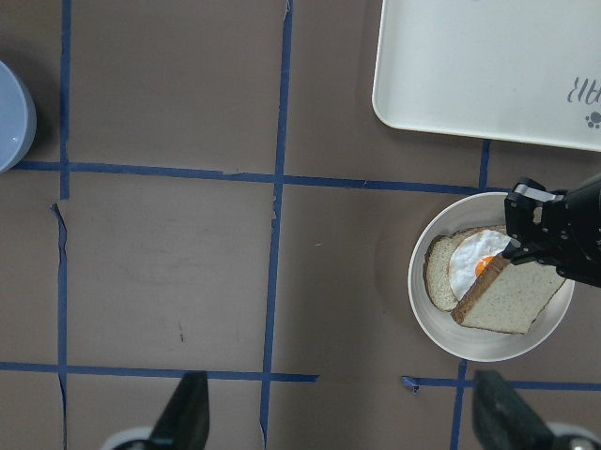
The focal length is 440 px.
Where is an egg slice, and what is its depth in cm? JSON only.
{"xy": [476, 250], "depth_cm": 49.6}
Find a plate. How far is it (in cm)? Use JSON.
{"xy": [481, 210], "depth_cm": 50.7}
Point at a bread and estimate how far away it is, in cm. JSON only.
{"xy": [510, 294], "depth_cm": 45.6}
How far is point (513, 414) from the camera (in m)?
0.118
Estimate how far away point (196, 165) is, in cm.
49.6
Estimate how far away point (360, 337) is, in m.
0.527
